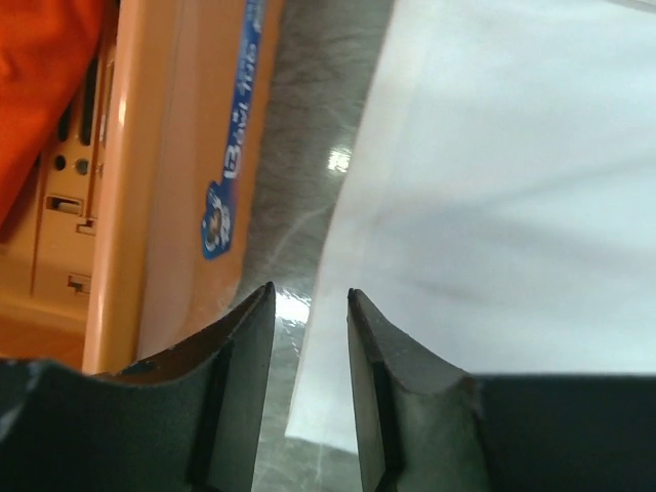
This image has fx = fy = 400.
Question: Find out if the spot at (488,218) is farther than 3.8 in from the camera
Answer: yes

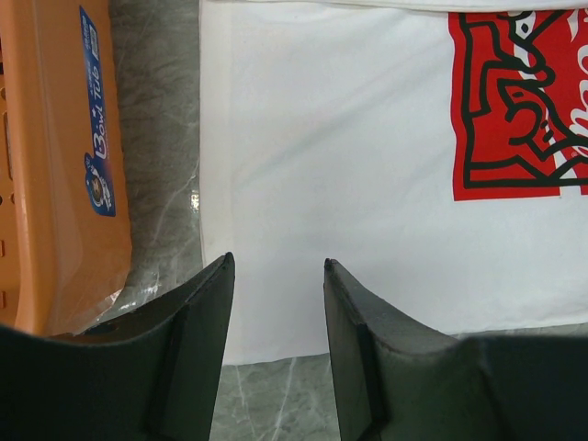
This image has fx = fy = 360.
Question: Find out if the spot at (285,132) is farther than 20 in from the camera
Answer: no

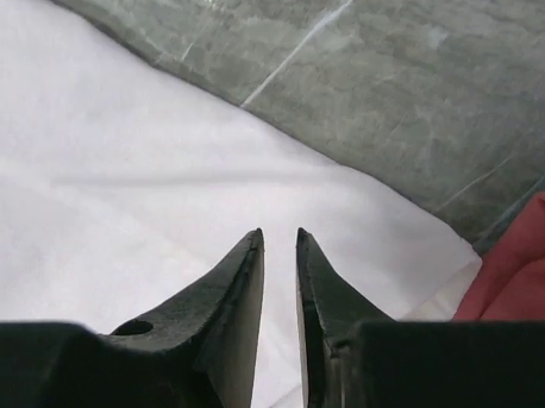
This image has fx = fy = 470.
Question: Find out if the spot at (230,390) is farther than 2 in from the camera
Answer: yes

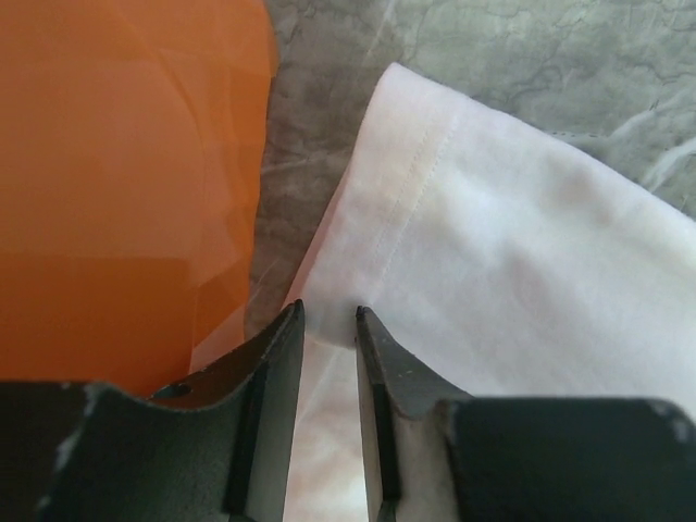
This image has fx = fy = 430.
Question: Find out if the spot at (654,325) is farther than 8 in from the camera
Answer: no

